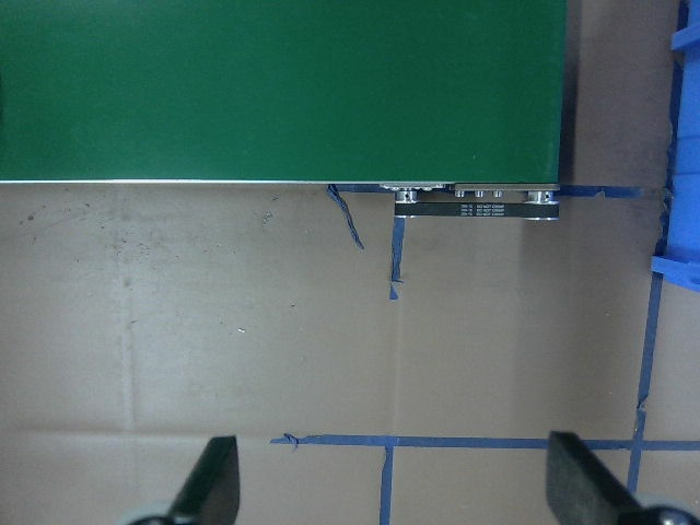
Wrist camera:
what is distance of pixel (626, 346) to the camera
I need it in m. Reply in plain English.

Looks like 0.472 meters.

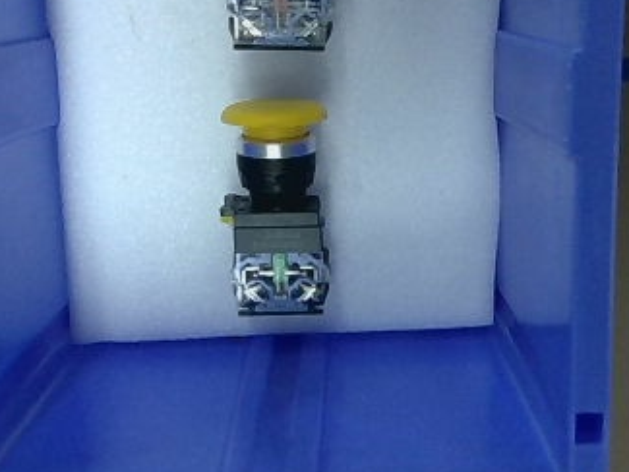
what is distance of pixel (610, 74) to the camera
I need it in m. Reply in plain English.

Looks like 0.235 meters.

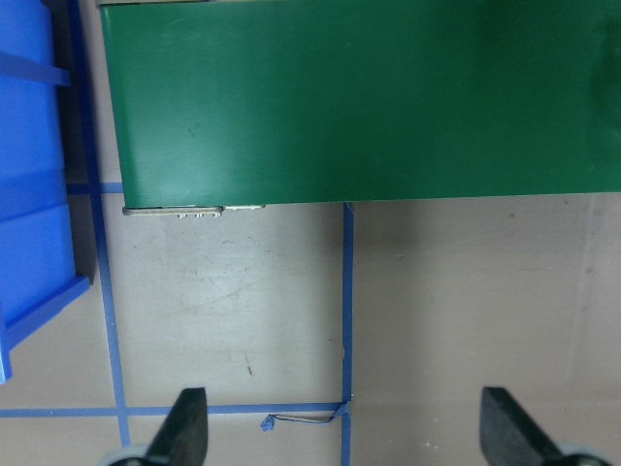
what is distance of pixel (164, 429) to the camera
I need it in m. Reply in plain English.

Looks like 0.118 meters.

